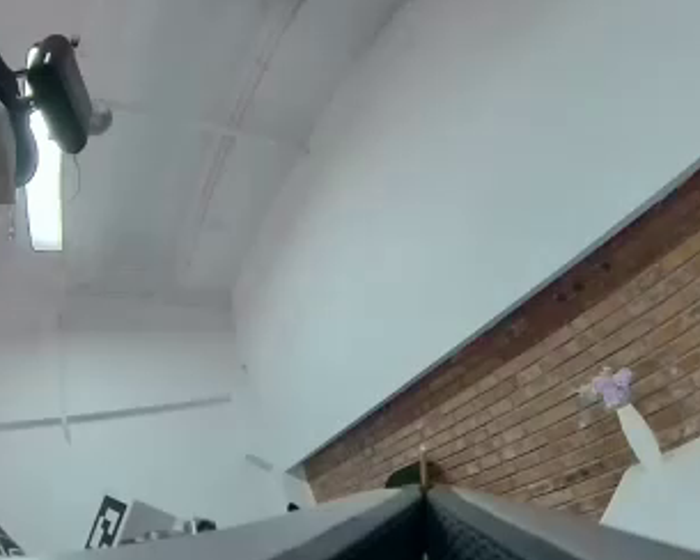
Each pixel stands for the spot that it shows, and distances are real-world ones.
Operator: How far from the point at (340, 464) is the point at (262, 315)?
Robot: 1.28 meters.
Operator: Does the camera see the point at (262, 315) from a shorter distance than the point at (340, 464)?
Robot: No.
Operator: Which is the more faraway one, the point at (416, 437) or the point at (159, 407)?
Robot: The point at (159, 407).
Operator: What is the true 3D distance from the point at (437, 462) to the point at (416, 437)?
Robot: 0.17 meters.
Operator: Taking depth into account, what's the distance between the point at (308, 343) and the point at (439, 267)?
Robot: 1.11 meters.
